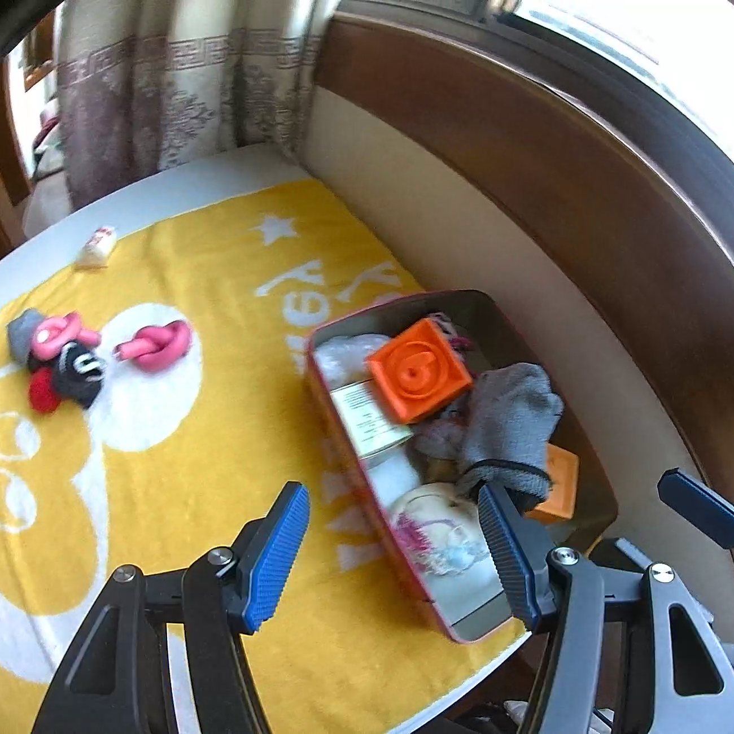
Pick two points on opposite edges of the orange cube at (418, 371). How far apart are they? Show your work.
True size ≈ 5.9 cm
Opposite edges: (379, 397), (454, 349)
Size in the image = √((454 - 379)² + (397 - 349)²) = 89 px
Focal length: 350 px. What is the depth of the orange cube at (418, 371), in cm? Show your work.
Distance = focal length · true size / size in the image = 350 · 5.9 / 89 = 23.2 cm
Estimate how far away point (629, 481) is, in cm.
26.6
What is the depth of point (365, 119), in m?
0.307
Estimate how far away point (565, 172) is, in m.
0.185
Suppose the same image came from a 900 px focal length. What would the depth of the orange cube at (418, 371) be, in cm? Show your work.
Distance = focal length · true size / size in the image = 900 · 5.9 / 89 = 59.7 cm
